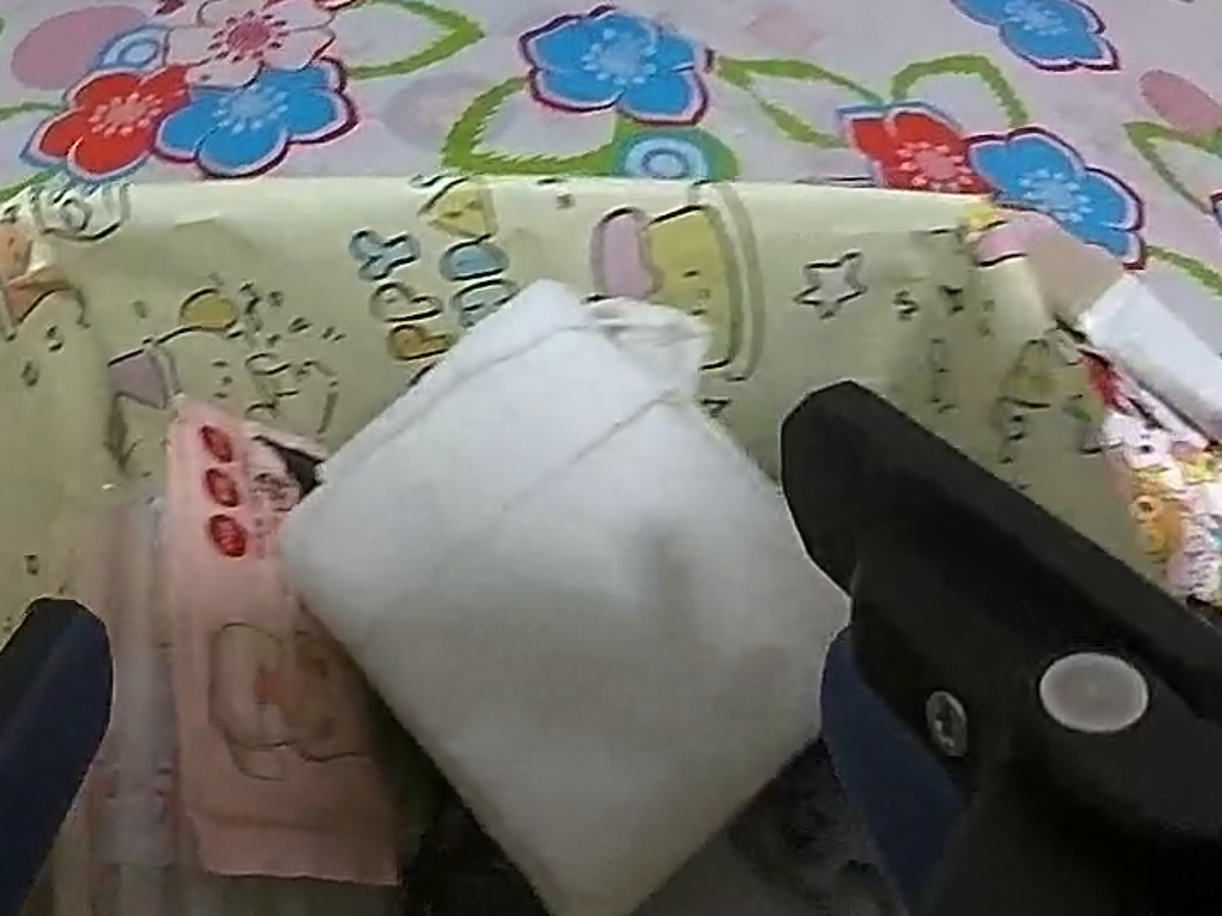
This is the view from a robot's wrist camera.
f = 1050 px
If I tell someone standing where the camera is to look left of the white soft pack at (552,607) to find the yellow packet at (1219,522), is that correct advice?
no
An instruction says 'move ___ from the pink printed pack at (262,624) to reach the yellow packet at (1219,522)' in the camera's view. Which word would make it wrong, left or right?
left
If you subtract the horizontal image position of the white soft pack at (552,607) from that of the pink printed pack at (262,624), measured from the left edge, is the result positive?
no
